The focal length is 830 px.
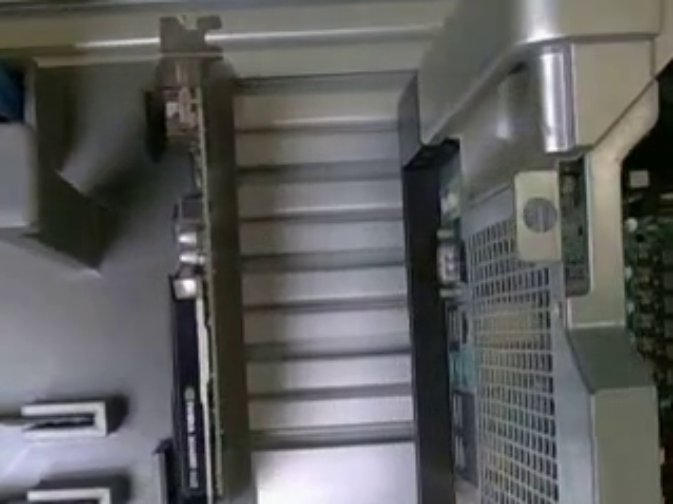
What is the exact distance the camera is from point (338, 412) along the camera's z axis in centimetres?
37.4

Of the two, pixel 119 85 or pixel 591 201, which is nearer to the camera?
pixel 591 201

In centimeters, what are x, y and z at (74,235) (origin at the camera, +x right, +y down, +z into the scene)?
(-9.6, -0.6, 30.2)

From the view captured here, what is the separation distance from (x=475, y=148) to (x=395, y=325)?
4.15 inches

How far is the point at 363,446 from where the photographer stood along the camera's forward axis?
0.373 metres

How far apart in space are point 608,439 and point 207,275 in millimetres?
146

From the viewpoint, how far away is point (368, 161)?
388 mm

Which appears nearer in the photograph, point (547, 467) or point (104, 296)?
point (547, 467)

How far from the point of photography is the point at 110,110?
0.367m

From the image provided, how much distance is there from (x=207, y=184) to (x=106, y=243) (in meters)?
0.088

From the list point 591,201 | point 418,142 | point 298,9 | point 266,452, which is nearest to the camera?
point 591,201

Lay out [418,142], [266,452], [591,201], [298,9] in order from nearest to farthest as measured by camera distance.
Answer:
[591,201], [418,142], [266,452], [298,9]

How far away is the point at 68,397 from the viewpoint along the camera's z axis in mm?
351

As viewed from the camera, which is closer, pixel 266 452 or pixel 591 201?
pixel 591 201

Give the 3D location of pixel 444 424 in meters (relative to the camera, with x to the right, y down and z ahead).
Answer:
(0.046, 0.075, 0.360)

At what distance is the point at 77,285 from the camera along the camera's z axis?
1.173 feet

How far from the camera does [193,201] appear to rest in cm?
29.9

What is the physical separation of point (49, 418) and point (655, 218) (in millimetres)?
273

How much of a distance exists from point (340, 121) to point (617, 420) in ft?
0.705

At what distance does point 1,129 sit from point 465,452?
0.715ft

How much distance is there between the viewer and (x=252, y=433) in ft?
1.212

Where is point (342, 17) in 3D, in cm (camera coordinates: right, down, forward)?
(0.2, -10.5, 39.5)

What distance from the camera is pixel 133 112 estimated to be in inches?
14.47
